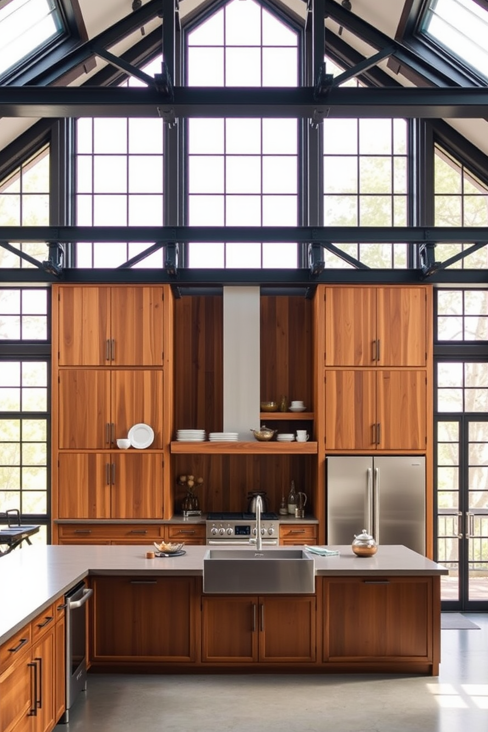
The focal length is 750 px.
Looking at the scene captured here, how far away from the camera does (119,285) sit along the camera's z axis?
7351mm

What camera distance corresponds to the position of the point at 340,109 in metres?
4.50

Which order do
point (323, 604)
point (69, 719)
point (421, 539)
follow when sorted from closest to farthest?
point (69, 719) → point (323, 604) → point (421, 539)

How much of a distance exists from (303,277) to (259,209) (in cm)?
94

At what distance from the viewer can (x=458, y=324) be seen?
7900mm

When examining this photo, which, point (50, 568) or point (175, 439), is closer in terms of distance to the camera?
point (50, 568)

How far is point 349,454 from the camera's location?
726cm

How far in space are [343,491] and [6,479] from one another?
11.4 feet

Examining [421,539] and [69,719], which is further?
[421,539]

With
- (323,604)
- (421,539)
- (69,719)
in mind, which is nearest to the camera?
(69,719)

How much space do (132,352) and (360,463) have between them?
246cm

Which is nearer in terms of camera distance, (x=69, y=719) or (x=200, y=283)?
(x=69, y=719)

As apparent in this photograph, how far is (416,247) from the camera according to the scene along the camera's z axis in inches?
304

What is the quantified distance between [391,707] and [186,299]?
462 cm

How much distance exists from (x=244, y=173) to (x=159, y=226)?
163 centimetres

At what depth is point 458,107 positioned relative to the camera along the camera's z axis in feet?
14.7

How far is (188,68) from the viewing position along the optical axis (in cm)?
797

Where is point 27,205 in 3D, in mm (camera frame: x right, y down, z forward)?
(-2252, -1671, 7821)

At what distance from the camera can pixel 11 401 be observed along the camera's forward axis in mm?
7839

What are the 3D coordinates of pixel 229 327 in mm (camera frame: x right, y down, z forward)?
(-147, -383, 7434)

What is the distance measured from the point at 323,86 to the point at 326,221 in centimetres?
361

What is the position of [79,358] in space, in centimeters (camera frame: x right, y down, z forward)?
(-160, -8, 731)

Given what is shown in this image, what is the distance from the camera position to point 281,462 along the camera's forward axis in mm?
7810
